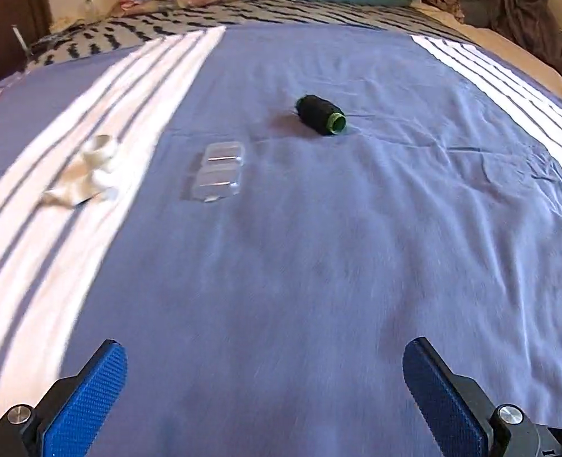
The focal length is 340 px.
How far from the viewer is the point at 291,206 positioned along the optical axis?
22.7 cm

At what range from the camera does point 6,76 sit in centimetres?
115.9

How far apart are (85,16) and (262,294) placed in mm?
2172

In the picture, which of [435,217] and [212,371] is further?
[435,217]

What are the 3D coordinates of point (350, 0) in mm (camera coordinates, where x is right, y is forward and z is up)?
(296, 1162, 931)

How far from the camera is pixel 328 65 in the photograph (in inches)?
18.79

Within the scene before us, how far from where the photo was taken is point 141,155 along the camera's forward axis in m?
0.290

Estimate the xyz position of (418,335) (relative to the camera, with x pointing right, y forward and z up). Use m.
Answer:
(0.069, 0.156, -0.052)

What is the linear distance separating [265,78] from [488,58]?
2.074 ft

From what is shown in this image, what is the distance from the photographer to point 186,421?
0.128 metres

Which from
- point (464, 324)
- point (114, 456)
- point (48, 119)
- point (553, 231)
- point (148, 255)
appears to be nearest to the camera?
point (114, 456)

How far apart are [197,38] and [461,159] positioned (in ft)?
2.024

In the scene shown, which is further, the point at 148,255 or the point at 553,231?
the point at 553,231

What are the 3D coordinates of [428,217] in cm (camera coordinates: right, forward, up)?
(10.1, 22.1, 0.9)

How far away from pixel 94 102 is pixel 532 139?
60.0 cm

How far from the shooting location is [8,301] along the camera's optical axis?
171 mm

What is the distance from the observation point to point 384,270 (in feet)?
0.605

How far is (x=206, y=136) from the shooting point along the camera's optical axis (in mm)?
308

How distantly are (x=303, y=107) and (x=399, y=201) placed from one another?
5.35 inches

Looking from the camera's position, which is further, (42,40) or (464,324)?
(42,40)

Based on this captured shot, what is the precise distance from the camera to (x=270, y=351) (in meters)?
0.152

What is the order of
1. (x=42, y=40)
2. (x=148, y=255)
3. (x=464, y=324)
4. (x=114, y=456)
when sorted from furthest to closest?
(x=42, y=40), (x=148, y=255), (x=464, y=324), (x=114, y=456)

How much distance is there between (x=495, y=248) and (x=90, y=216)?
0.293 metres
